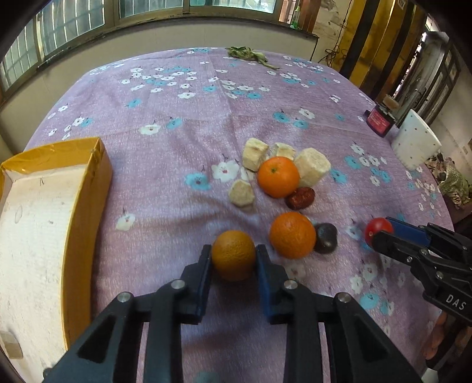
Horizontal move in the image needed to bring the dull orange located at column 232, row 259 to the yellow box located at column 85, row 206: left.
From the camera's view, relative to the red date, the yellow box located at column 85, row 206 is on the left.
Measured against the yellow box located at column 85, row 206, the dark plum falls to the right in the image.
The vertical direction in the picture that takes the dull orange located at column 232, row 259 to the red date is up.
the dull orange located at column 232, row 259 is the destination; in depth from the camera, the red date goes closer
